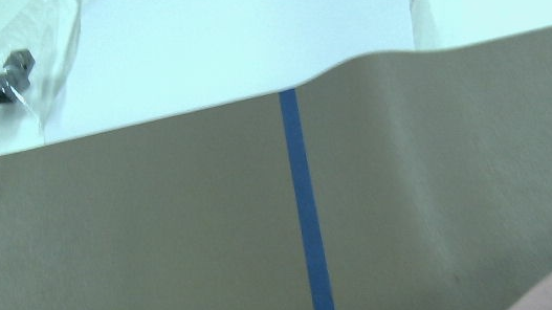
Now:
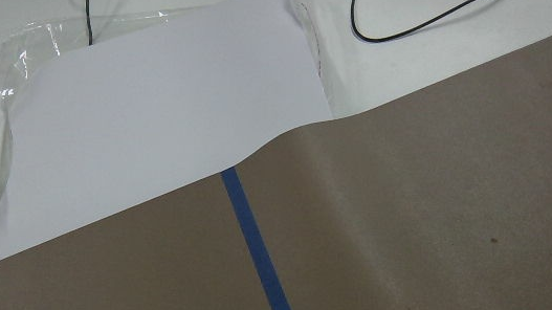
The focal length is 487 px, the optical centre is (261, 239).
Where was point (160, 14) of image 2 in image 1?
out of view
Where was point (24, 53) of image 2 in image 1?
out of view
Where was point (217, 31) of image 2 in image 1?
out of view
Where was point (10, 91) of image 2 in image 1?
out of view
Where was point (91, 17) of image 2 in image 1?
out of view
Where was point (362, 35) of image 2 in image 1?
out of view
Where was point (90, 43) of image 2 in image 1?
out of view
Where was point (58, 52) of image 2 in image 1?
out of view
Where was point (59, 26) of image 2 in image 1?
out of view
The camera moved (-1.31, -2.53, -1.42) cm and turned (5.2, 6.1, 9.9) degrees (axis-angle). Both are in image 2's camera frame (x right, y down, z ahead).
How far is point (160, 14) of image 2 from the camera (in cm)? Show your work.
Same point in image 1: out of view, so can't triangulate
Depth ~ 58.8 cm
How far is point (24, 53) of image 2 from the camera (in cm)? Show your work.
Same point in image 1: out of view, so can't triangulate
Depth ~ 59.8 cm
